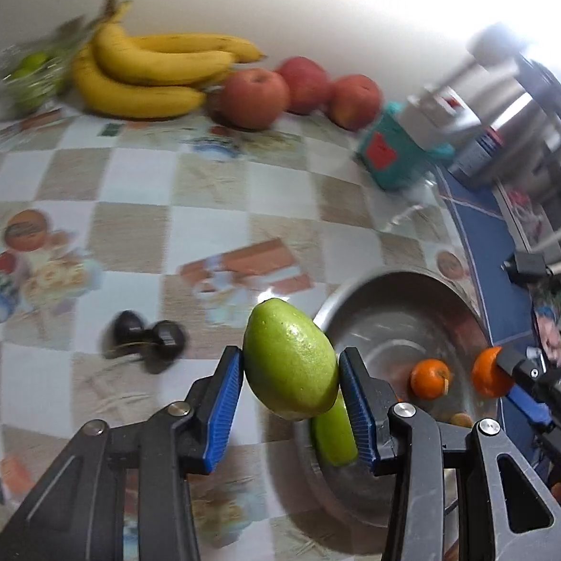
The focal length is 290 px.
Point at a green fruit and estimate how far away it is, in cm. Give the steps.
Position in the image: (289, 359)
Opposite edges: (243, 361), (335, 357)
Size in pixels = sqrt((335 - 243)^2 + (361 - 357)^2) = 92 px
Actual size: about 3.6 cm
Distance from the camera = focal length * actual size / size in pixels = 290 * 3.6 / 92 = 11.3 cm
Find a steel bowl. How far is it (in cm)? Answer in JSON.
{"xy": [400, 318], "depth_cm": 26.0}
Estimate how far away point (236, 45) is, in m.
0.249
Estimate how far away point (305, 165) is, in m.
0.293
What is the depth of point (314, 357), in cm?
10.8
